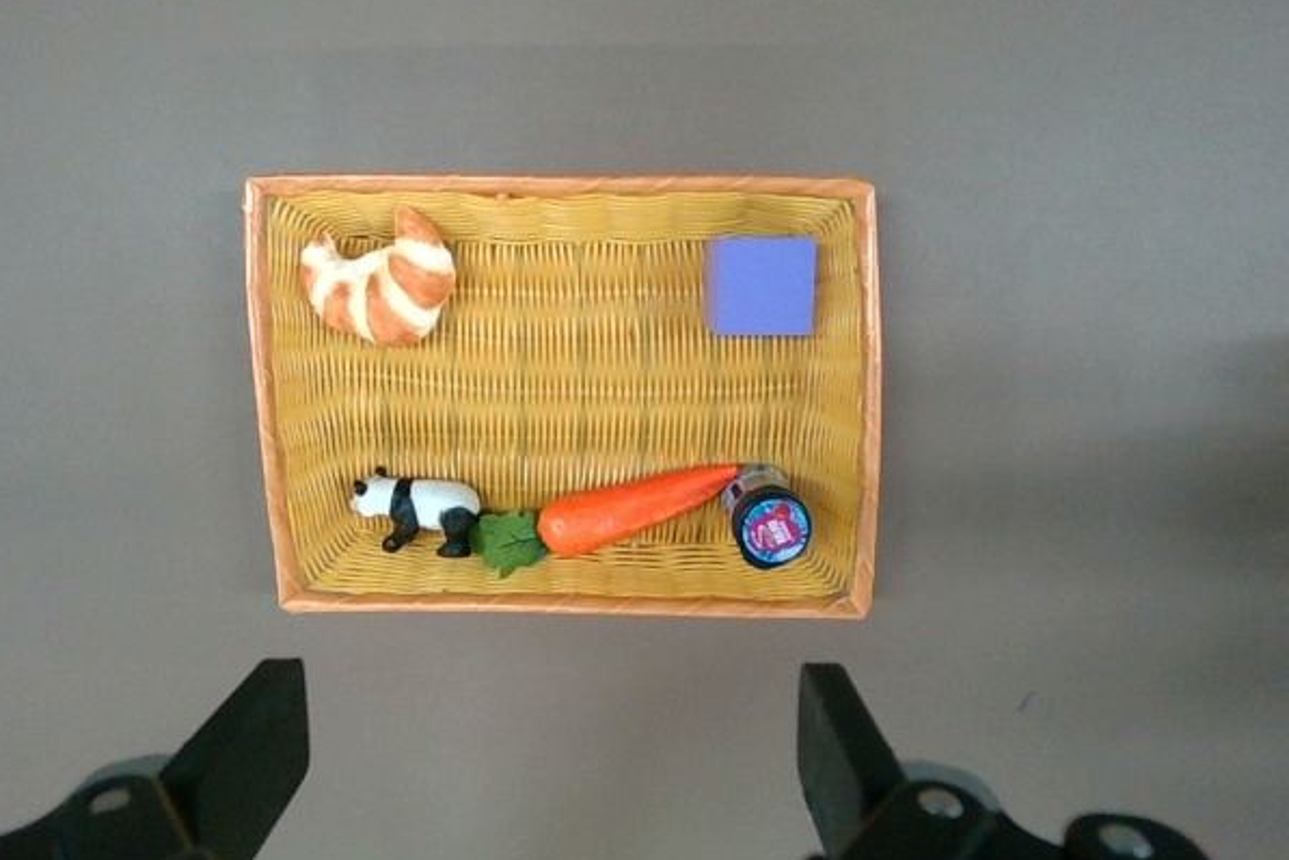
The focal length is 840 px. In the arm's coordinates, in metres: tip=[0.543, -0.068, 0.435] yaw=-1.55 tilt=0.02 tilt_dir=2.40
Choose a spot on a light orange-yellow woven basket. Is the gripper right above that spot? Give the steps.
Light orange-yellow woven basket: at (566, 193)
Where the gripper would land: (599, 421)
Offset right in the image ≈ -0.017 m
Offset up in the image ≈ 0.151 m
Image right, in the arm's axes = (cos(yaw), sin(yaw)) = (cos(-1.55), sin(-1.55)) = (0.021, -1.000)
Image up, in the arm's axes = (-sin(yaw), cos(yaw)) = (1.000, 0.021)
Move = offset right × image right + offset up × image up = -0.017 × (0.021, -1.000) + 0.151 × (1.000, 0.021) = (0.151, 0.020) m
Target = tip + move = (0.543, -0.068) + (0.151, 0.020) = (0.694, -0.048) m
Length of the move = √(0.151² + 0.020²) = 0.152 m
Lined up (within 0.02 m)? 0.152 ≥ 0.02, so no
